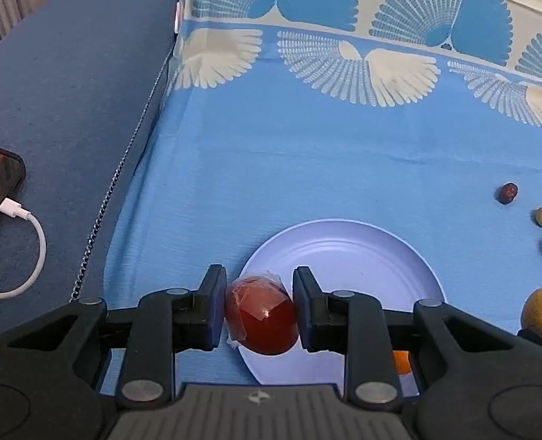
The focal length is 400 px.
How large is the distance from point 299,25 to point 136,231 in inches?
16.50

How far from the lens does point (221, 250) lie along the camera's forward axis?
39.4cm

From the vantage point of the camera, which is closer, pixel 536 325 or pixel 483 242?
pixel 536 325

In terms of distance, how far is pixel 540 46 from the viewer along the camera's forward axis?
22.30 inches

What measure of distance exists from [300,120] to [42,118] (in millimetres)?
331

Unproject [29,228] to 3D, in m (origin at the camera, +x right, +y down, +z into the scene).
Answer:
(-0.166, 0.010, 0.239)

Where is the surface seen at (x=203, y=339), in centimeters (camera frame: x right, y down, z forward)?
(-1.8, 3.2, 10.3)

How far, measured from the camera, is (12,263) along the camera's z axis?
0.223 metres

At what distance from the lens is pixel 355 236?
395 mm

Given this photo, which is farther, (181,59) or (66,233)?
(181,59)

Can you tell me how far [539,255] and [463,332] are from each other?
1.383ft

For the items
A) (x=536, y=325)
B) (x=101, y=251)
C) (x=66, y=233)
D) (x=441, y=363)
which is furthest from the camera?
(x=101, y=251)

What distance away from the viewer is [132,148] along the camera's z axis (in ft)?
1.422

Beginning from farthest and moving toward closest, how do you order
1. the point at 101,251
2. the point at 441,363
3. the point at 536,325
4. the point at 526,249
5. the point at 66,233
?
the point at 526,249
the point at 101,251
the point at 66,233
the point at 536,325
the point at 441,363

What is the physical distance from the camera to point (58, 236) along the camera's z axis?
28.3cm

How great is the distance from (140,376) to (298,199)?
0.382m

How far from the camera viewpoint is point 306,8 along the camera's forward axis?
56.3 cm

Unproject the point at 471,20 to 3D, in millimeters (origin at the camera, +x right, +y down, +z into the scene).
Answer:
(348, -331, 555)

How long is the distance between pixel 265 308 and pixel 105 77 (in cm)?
33.5

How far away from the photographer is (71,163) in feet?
0.994

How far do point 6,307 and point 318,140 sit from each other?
400mm

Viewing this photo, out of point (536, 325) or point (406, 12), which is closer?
point (536, 325)

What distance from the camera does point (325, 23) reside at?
0.581 meters
